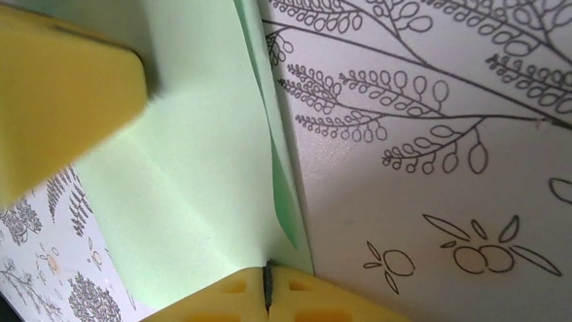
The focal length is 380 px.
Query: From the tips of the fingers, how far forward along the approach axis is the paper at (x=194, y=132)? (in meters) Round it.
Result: Looks like 0.02 m.
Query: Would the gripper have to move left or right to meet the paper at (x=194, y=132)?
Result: Easy: left.
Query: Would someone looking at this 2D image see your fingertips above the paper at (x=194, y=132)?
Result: No.
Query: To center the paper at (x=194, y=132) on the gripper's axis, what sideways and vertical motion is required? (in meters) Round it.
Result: You'd move 0.02 m left and 0.03 m up.
